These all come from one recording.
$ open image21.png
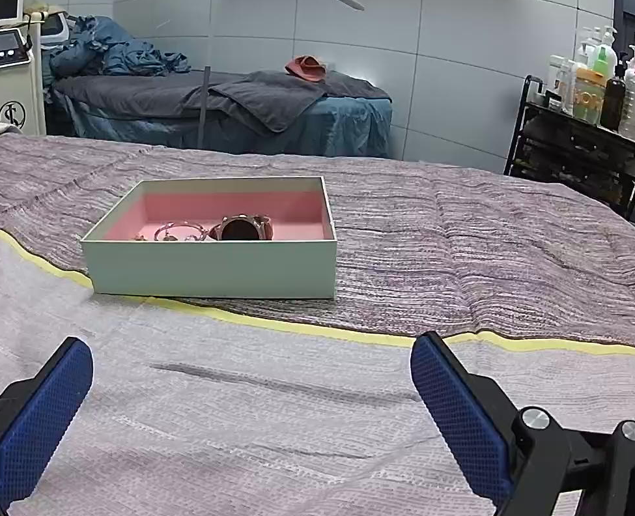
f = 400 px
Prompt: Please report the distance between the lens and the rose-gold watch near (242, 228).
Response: 0.342 m

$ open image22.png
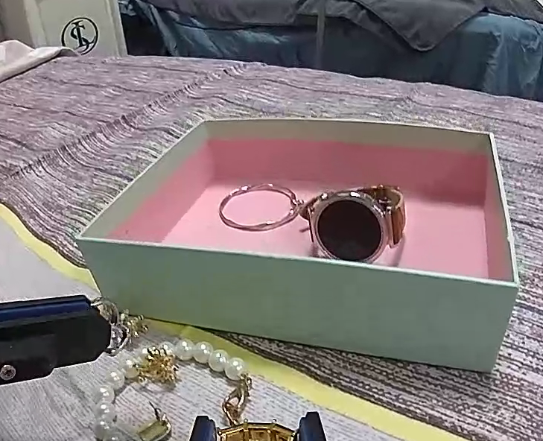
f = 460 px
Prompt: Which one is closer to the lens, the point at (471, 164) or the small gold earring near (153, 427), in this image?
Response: the small gold earring near (153, 427)

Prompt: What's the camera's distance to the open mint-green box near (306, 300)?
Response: 0.182 m

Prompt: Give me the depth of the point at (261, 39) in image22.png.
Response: 1.169 m

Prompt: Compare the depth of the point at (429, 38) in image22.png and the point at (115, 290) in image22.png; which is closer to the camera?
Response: the point at (115, 290) in image22.png

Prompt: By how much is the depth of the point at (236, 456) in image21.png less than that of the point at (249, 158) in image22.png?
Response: 0.153 m

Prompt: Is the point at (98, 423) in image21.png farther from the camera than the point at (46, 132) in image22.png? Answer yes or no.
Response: no

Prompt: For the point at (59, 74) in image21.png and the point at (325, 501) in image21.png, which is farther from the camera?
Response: the point at (59, 74) in image21.png

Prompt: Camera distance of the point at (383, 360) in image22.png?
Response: 0.186 m

